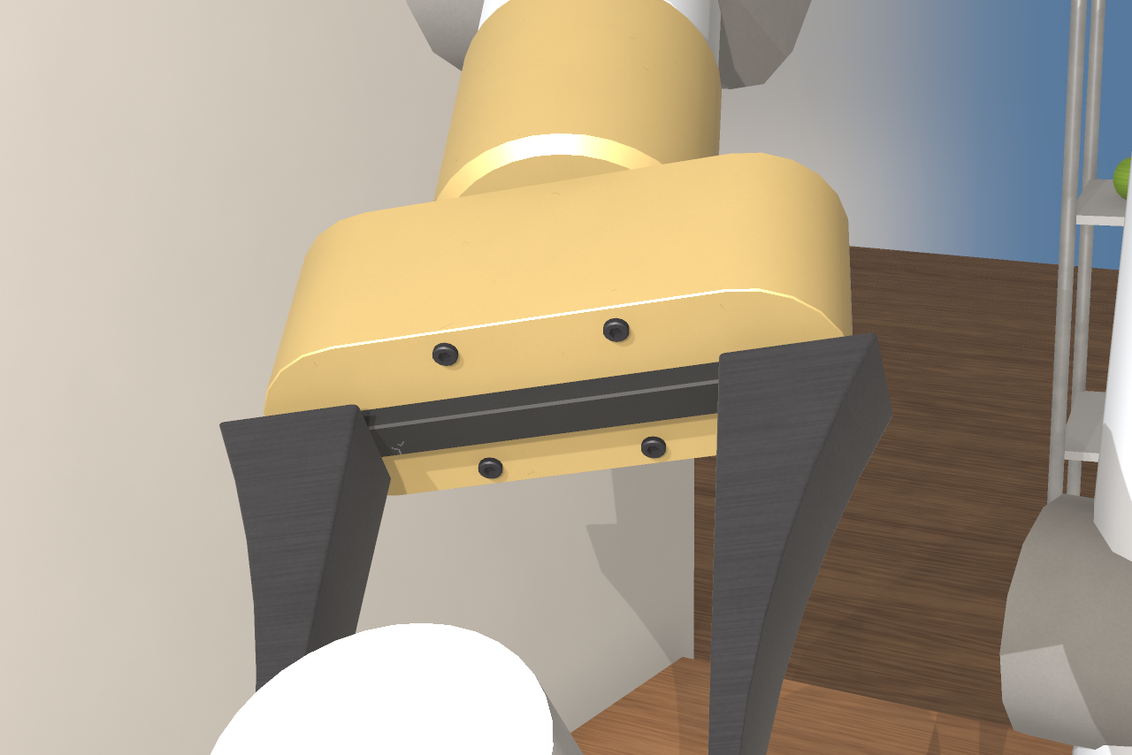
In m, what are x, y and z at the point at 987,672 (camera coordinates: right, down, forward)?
(0.555, 0.389, 2.587)

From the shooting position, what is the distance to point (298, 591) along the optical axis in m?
0.35

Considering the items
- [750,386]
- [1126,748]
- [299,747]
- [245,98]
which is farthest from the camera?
[245,98]

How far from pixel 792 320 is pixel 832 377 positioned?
0.058 feet

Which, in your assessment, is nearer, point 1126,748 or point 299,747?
point 299,747

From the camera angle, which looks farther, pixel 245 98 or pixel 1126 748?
pixel 245 98

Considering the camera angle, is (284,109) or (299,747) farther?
(284,109)

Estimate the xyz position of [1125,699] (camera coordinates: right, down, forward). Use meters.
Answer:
(0.162, 0.093, 0.567)

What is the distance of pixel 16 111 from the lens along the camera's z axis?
58.0 centimetres

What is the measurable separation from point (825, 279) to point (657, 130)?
0.187ft

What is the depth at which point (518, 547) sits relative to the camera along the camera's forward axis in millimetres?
846

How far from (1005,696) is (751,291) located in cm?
27.3

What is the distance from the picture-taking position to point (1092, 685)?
572 mm

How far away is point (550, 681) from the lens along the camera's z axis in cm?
88.2

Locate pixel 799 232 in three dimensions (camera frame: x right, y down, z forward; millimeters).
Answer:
(45, -28, 378)

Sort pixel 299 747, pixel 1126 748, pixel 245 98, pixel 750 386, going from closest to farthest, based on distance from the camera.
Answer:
pixel 299 747, pixel 750 386, pixel 1126 748, pixel 245 98

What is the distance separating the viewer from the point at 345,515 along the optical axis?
36.7 cm

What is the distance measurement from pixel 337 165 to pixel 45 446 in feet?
0.54

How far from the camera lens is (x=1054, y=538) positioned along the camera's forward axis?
58.8 centimetres

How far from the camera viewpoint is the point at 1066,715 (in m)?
0.58

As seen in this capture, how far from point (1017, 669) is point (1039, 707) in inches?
0.53

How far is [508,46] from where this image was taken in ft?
1.42

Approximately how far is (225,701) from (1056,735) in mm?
286
